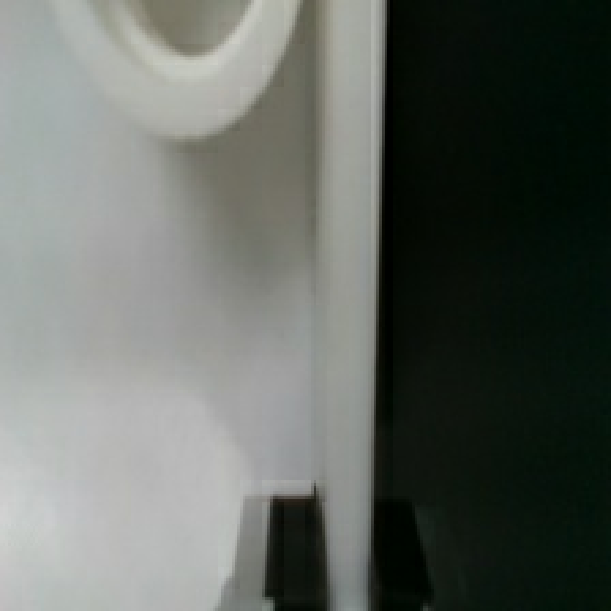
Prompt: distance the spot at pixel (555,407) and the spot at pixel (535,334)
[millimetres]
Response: Looks like 12 mm.

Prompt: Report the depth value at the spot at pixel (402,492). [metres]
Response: Its depth is about 0.102 m.

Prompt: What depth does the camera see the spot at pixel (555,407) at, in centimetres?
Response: The depth is 10.2 cm.

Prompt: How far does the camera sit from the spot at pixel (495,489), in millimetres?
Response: It's about 104 mm away.

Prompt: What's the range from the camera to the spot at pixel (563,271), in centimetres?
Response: Looks like 9.6 cm.

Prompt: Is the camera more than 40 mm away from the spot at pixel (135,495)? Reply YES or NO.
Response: YES.

